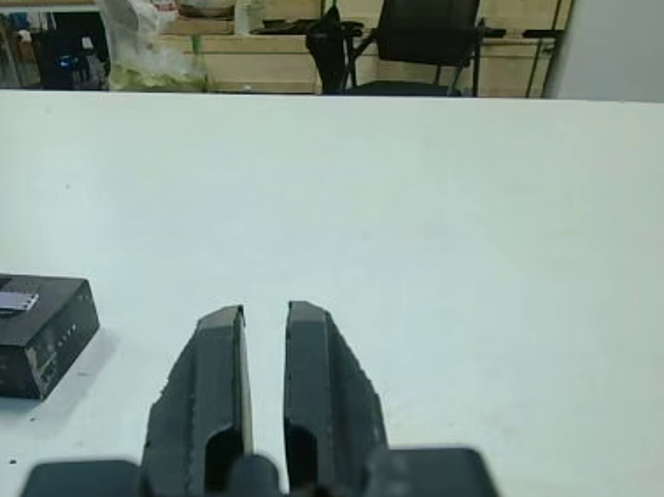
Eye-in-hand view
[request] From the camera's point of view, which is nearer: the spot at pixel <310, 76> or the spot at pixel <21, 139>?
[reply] the spot at pixel <21, 139>
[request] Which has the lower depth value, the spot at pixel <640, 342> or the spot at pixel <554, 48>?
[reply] the spot at pixel <640, 342>
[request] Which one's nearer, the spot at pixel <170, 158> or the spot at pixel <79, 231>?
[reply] the spot at pixel <79, 231>
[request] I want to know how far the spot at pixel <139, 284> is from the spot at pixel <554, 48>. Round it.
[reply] 2.84 m
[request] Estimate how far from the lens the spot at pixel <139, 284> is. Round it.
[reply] 0.27 m
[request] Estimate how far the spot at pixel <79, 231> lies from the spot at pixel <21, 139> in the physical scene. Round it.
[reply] 0.26 m
